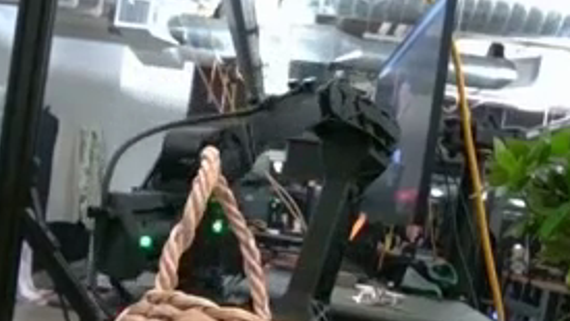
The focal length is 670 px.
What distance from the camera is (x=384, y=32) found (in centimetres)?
550.7

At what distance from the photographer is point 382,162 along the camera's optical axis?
81.9 cm

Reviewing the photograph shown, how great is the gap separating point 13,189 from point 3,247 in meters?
0.068

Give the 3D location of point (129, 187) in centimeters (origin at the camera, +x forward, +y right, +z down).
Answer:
(61.2, -14.4, 2.4)

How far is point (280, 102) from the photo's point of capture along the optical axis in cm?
70.0

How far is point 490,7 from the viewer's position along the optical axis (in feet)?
16.943

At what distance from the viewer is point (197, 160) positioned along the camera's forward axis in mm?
618

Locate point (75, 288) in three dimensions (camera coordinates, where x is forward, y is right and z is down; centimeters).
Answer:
(74.6, -24.2, 14.7)

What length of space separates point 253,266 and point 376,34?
517.0 centimetres

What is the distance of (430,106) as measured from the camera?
1.151 metres

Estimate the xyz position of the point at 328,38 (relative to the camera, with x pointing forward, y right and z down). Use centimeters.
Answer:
(541.0, 30.1, -91.3)

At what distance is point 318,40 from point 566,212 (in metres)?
4.856

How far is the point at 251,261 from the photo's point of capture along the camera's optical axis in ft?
1.546

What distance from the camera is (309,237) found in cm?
78.0

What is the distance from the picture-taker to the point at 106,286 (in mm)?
626
